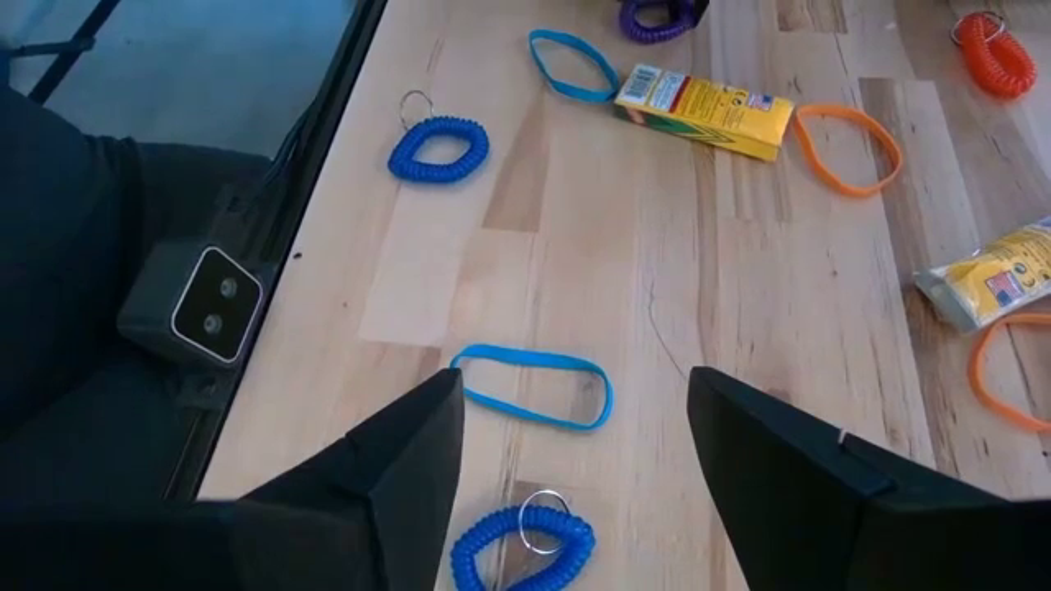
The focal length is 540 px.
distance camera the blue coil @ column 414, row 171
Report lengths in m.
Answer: Maybe 0.299 meters.
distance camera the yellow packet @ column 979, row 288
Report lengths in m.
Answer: Maybe 0.236 meters.
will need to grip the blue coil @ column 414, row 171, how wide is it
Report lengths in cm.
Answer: Just about 5.4 centimeters.
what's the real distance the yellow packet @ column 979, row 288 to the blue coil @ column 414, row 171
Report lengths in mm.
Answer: Straight line: 282 millimeters.
